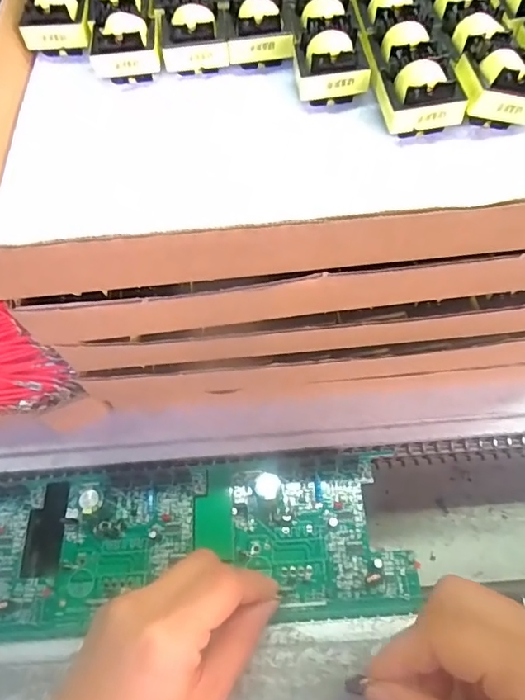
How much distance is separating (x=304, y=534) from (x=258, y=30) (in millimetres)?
290

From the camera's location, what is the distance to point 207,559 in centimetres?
26.6

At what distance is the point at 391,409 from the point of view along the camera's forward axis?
334 millimetres

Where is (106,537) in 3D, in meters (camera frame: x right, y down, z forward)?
(-0.101, 0.122, 0.325)

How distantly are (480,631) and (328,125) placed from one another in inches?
9.28

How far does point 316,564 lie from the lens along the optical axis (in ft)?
1.019

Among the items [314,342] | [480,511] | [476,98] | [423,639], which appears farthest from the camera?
[480,511]

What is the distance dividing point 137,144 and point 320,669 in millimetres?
292

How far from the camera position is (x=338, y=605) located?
0.299m

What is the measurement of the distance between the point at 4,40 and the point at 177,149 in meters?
0.112

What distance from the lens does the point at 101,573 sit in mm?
319

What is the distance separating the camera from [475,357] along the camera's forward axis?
306mm

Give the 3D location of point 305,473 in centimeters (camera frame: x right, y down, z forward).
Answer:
(2.8, 8.3, 33.6)

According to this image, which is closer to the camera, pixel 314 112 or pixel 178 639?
pixel 178 639

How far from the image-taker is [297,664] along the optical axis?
27.4cm

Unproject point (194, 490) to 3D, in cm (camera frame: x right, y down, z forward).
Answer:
(-4.6, 9.5, 33.8)

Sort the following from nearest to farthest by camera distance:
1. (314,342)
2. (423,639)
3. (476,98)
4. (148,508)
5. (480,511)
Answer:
(423,639), (476,98), (314,342), (148,508), (480,511)

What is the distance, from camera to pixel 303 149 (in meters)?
0.248

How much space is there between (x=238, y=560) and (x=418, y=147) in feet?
0.843

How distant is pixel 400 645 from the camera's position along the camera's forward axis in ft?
0.692

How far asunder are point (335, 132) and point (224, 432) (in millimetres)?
196

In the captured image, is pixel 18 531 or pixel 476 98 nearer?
pixel 476 98
